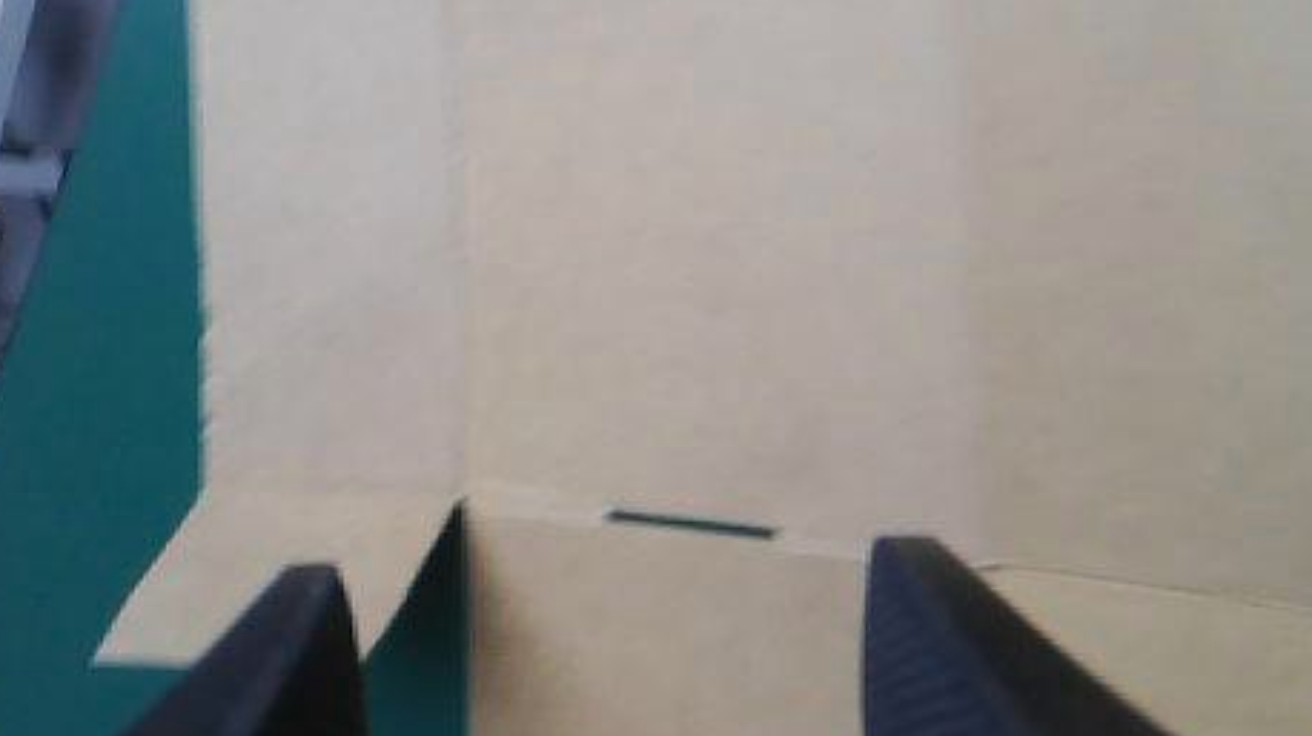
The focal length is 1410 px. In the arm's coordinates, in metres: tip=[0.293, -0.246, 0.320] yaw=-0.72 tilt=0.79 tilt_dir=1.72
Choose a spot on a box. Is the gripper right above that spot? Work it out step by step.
Box: at (832, 98)
Spot straight below the gripper: (1288, 508)
Offset right in the picture ≈ -0.103 m
Offset up in the picture ≈ 0.109 m
Picture right, in the arm's axes = (cos(yaw), sin(yaw)) = (cos(-0.72), sin(-0.72)) = (0.752, -0.659)
Picture up, in the arm's axes = (-sin(yaw), cos(yaw)) = (0.659, 0.752)
Move = offset right × picture right + offset up × picture up = -0.103 × (0.752, -0.659) + 0.109 × (0.659, 0.752) = (-0.006, 0.150) m
Target = tip + move = (0.293, -0.246) + (-0.006, 0.150) = (0.287, -0.096) m
Distance to move = √((-0.006)² + 0.150²) = 0.150 m
Lined up (within 0.02 m)? 0.150 ≥ 0.02, so no
